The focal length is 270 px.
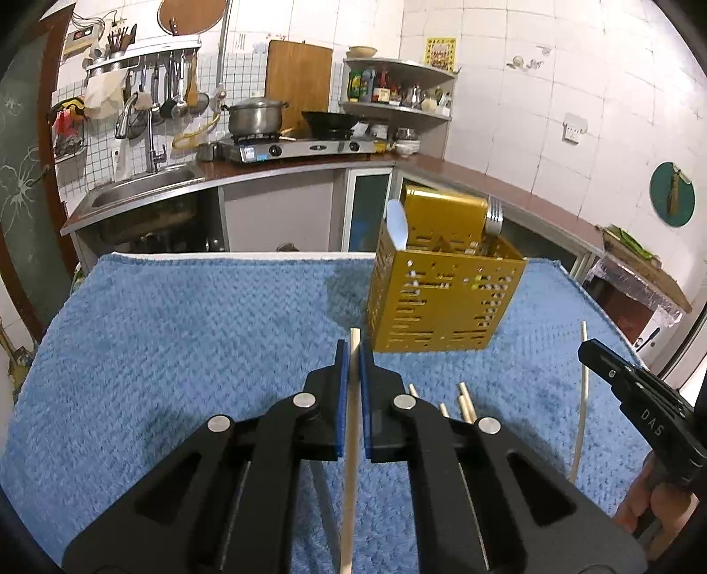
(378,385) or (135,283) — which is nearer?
(378,385)

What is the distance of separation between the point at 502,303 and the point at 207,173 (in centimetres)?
104.8

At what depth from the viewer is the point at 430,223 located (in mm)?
295

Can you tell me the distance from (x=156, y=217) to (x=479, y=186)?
1354mm

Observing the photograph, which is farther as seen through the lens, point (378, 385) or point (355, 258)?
point (355, 258)

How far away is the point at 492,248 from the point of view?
310 millimetres

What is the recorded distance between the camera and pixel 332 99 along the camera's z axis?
1.495m

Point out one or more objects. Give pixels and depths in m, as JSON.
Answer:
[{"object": "metal fork", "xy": [494, 218], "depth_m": 0.296}, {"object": "thick blue towel", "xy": [176, 353], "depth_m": 0.253}, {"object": "mustard-yellow utensil caddy", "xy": [441, 304], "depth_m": 0.267}, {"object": "pale spoon", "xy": [396, 224], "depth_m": 0.273}, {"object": "steel pot", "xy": [256, 116], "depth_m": 0.937}]

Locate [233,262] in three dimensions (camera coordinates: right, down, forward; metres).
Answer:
(-0.191, -0.030, 0.407)

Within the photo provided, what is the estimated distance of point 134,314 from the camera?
28.3 cm

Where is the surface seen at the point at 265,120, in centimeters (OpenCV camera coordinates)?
(-36.9, -68.1, 97.0)

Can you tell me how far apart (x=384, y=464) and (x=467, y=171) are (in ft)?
5.362

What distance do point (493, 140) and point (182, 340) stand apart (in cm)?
181.2

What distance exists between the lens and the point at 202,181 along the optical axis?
797 millimetres

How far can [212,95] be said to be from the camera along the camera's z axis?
1.013 meters

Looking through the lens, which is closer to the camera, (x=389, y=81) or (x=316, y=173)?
(x=316, y=173)

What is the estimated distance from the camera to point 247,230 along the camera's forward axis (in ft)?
3.444

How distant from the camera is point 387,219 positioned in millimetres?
268
